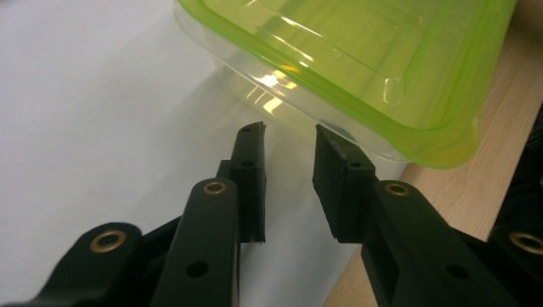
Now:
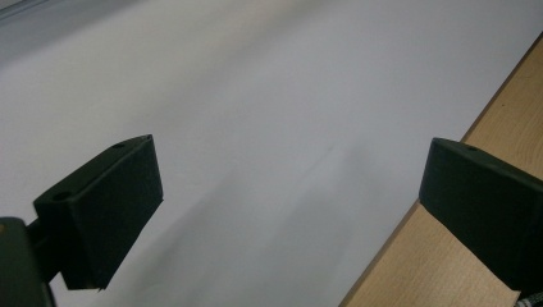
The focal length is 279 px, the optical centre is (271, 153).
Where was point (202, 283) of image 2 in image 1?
out of view
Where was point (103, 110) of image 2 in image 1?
out of view
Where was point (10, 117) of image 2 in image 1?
out of view
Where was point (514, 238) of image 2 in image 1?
on the gripper
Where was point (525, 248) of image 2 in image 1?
on the gripper
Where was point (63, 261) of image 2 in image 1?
on the gripper
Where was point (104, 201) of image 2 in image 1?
on the gripper
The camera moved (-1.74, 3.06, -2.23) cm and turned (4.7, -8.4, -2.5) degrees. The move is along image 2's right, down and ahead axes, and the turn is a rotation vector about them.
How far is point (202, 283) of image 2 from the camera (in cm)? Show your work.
In image 1: out of view, so can't triangulate
Depth: about 10.9 cm
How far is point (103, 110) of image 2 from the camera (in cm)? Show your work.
In image 1: out of view, so can't triangulate
Depth: about 14.6 cm
